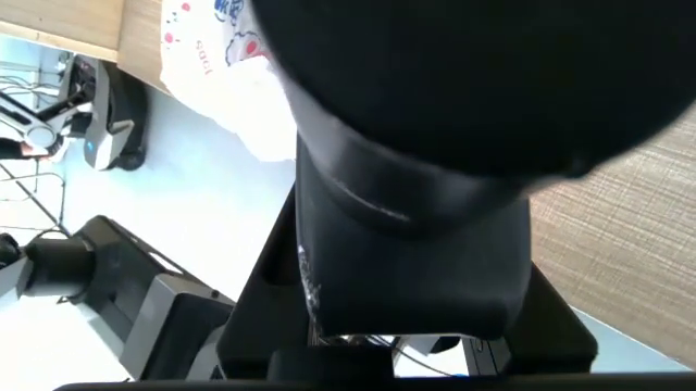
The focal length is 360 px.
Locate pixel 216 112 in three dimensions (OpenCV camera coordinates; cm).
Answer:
(-13.0, -8.1, 36.4)

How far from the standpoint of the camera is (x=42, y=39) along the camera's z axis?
1.840 feet

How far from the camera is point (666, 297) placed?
250 millimetres

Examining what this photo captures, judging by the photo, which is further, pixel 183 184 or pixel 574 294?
pixel 183 184

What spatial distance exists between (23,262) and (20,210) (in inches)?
106.42

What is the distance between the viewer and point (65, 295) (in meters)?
0.464

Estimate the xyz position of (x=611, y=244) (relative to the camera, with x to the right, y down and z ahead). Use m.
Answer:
(0.202, 0.041, 0.265)

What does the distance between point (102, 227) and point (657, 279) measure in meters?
0.627

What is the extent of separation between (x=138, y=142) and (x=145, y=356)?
1758mm

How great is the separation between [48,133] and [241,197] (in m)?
1.247

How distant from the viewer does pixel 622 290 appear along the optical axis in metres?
0.263

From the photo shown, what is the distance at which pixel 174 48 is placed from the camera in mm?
417

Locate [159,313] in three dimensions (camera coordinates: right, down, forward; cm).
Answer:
(-21.5, 14.3, 41.2)

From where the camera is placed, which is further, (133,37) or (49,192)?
(49,192)

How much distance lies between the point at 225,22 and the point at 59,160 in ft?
8.528

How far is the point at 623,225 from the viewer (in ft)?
0.856

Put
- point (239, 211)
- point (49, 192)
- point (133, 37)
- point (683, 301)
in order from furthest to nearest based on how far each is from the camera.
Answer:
1. point (49, 192)
2. point (239, 211)
3. point (133, 37)
4. point (683, 301)

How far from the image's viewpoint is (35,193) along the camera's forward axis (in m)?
2.524

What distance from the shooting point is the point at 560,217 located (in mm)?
282

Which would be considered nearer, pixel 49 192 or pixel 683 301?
pixel 683 301

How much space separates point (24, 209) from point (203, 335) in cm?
284.1

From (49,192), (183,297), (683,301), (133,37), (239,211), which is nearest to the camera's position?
(683,301)

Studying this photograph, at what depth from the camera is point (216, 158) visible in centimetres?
156.1
